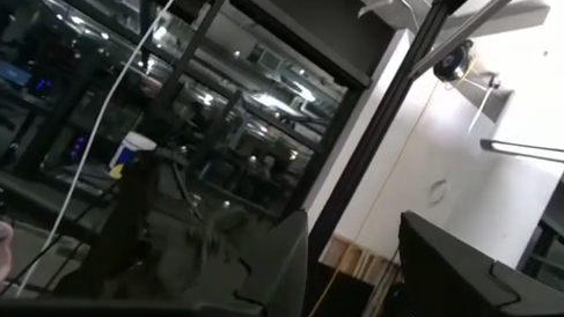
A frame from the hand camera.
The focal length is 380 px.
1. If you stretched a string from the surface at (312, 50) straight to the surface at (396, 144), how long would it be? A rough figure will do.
~122 cm
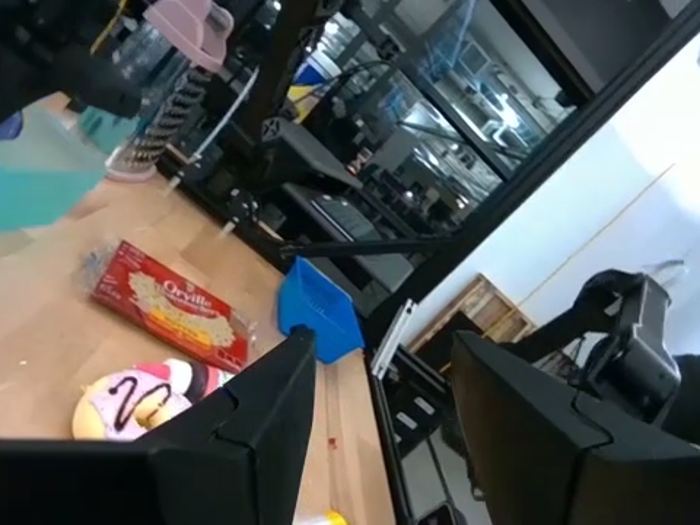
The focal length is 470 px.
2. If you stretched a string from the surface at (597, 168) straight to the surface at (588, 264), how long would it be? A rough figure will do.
~67 cm
